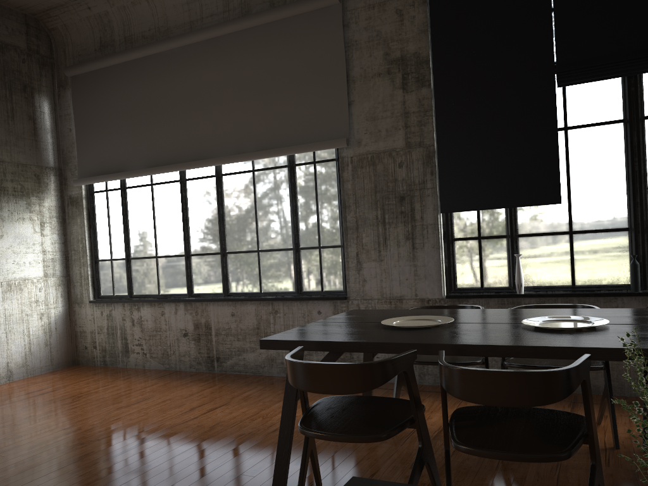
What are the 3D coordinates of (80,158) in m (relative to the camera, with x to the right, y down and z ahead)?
(-3.65, -1.54, 8.41)

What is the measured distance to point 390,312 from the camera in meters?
4.88

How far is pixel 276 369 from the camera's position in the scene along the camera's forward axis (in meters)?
7.10

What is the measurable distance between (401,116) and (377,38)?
3.06ft

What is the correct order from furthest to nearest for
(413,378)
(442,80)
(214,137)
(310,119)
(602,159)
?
(214,137) > (310,119) > (442,80) > (602,159) > (413,378)

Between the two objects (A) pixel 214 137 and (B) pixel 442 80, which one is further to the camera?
(A) pixel 214 137

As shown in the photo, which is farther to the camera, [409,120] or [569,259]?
[409,120]

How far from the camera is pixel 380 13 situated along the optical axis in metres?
6.26

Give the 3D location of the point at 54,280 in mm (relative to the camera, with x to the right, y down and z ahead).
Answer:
(-4053, 294, 8423)

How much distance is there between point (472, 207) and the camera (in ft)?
19.5

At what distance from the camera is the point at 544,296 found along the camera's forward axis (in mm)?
5603

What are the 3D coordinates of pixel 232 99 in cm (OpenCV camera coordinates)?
(-117, -206, 715)

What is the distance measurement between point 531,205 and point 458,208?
735mm

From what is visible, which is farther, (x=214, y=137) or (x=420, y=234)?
(x=214, y=137)

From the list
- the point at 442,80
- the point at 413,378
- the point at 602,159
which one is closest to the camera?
the point at 413,378

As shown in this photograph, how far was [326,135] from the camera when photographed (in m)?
6.57

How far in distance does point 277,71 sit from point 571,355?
5.14 meters

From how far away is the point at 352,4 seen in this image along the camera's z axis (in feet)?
21.0

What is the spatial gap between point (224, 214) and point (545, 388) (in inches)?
219

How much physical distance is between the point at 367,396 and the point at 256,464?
3.79ft

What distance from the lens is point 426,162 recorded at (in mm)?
6115

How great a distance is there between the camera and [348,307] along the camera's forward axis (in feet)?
21.7

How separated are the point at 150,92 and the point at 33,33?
2.24 metres
